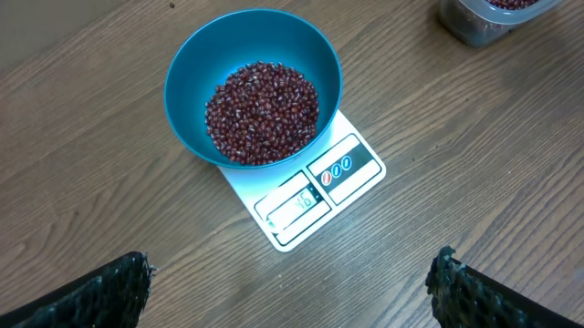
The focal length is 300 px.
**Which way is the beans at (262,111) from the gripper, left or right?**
Pretty sure it's left.

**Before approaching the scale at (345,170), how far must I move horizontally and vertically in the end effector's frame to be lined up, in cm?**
It's 5.9 cm to the right and 8.1 cm down in the gripper's frame.

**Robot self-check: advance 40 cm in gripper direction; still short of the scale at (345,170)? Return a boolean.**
False

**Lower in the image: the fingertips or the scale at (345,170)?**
In the image, the fingertips appear lower than the scale at (345,170).

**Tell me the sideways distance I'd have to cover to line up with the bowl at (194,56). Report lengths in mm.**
Just about 102 mm to the left.

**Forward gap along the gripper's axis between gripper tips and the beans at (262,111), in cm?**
It's 23.8 cm.

